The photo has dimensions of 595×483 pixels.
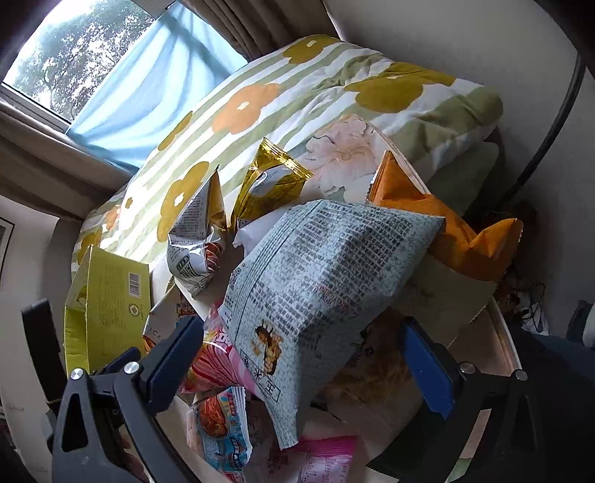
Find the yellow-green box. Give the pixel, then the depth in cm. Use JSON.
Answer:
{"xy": [108, 304], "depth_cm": 21.6}

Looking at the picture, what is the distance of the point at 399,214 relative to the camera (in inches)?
3.43

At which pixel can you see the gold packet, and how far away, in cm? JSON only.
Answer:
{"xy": [271, 182], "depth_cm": 18.1}

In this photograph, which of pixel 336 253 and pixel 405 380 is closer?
pixel 336 253

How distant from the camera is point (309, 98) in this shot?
52.2 cm

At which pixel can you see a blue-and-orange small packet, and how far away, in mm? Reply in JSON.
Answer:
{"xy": [223, 427], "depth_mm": 122}

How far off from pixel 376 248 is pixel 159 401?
0.103 meters

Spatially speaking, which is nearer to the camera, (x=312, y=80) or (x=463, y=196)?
(x=463, y=196)

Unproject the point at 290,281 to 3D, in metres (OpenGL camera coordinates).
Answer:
(-0.003, -0.012, -0.092)

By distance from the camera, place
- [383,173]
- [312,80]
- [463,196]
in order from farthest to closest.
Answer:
[312,80] → [463,196] → [383,173]

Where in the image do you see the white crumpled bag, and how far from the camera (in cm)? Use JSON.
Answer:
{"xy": [200, 237], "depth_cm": 20.3}

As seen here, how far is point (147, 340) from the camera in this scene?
178mm

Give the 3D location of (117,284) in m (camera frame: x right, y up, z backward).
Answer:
(-0.254, -0.045, -0.245)

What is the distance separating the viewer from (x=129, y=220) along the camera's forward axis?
809 mm

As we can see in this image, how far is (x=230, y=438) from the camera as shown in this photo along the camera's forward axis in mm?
119

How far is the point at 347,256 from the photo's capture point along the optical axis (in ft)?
0.273

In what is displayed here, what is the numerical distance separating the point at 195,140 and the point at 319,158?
27.69 inches

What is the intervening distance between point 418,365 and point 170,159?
0.990 meters

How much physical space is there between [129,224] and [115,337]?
821 mm

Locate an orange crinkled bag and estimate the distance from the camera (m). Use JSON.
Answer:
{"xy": [457, 230], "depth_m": 0.088}

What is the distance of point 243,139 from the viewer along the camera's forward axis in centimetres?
59.1

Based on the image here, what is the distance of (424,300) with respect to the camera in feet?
0.328
